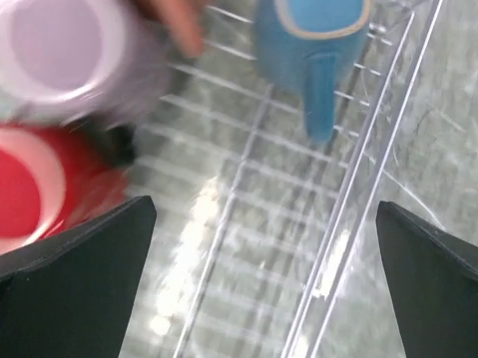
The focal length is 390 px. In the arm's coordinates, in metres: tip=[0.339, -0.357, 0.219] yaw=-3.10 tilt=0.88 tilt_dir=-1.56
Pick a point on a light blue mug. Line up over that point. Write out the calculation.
Light blue mug: pixel (316, 15)
Going straight down, the gripper lands at: (265, 180)
Offset right in the picture ≈ 0.026 m
Offset up in the picture ≈ 0.094 m
Picture right, in the arm's axes = (cos(yaw), sin(yaw)) = (cos(-3.10), sin(-3.10)) = (-0.999, -0.042)
Picture up, in the arm's axes = (-sin(yaw), cos(yaw)) = (0.042, -0.999)
Move = offset right × picture right + offset up × picture up = 0.026 × (-0.999, -0.042) + 0.094 × (0.042, -0.999) = (-0.022, -0.095) m
Target = tip + move = (0.339, -0.357) + (-0.022, -0.095) = (0.317, -0.452) m
Distance to move = √((-0.022)² + (-0.095)²) = 0.098 m
Lined up to begin with (within 0.02 m)? 0.098 ≥ 0.02, so no
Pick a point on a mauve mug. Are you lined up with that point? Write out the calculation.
Mauve mug: pixel (53, 55)
Going straight down, the gripper lands at: (265, 180)
Offset right in the picture ≈ -0.119 m
Offset up in the picture ≈ 0.075 m
Picture right, in the arm's axes = (cos(yaw), sin(yaw)) = (cos(-3.10), sin(-3.10)) = (-0.999, -0.042)
Picture up, in the arm's axes = (-sin(yaw), cos(yaw)) = (0.042, -0.999)
Move = offset right × picture right + offset up × picture up = -0.119 × (-0.999, -0.042) + 0.075 × (0.042, -0.999) = (0.122, -0.070) m
Target = tip + move = (0.339, -0.357) + (0.122, -0.070) = (0.461, -0.427) m
Distance to move = √(0.122² + (-0.070)²) = 0.141 m
Lined up (within 0.02 m)? 0.141 ≥ 0.02, so no
